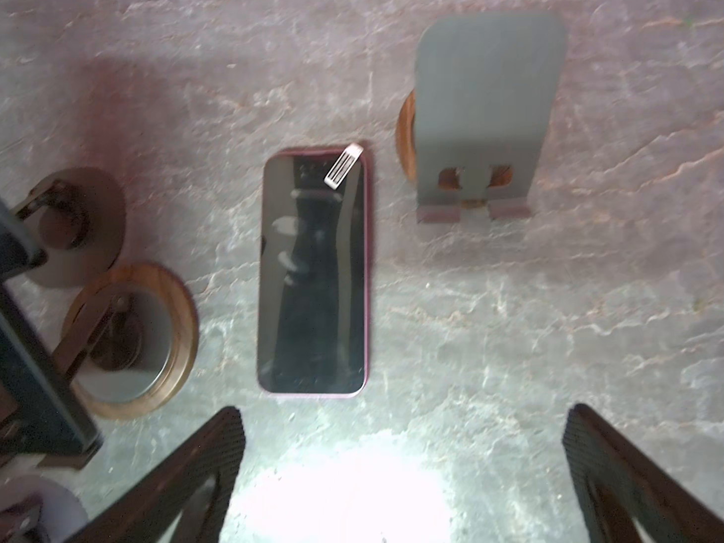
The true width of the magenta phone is 7 cm.
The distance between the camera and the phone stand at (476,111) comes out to 17 cm.
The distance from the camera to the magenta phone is 22 cm.
